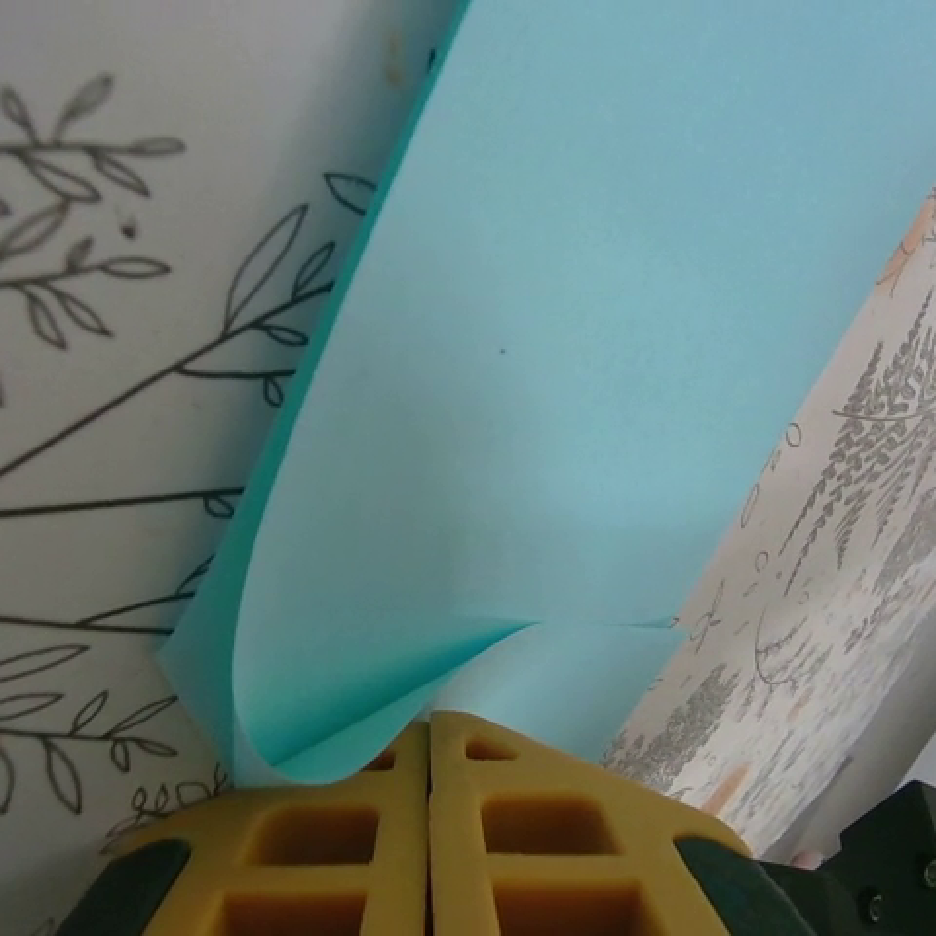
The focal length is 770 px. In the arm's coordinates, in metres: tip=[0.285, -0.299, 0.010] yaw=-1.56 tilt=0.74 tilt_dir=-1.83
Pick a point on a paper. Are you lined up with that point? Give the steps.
Paper: at (636, 332)
Where the gripper would land, going straight down: (416, 742)
Gap right in the image ≈ 0.031 m
Gap up in the image ≈ 0.046 m
Image right, in the arm's axes = (cos(yaw), sin(yaw)) = (cos(-1.56), sin(-1.56)) = (0.011, -1.000)
Image up, in the arm's axes = (-sin(yaw), cos(yaw)) = (1.000, 0.011)
Move = gap right × image right + gap up × image up = 0.031 × (0.011, -1.000) + 0.046 × (1.000, 0.011) = (0.046, -0.030) m
Target = tip + move = (0.285, -0.299) + (0.046, -0.030) = (0.331, -0.329) m
Distance to move = √(0.046² + (-0.030)²) = 0.055 m
Lined up (within 0.02 m)? 0.055 ≥ 0.02, so no
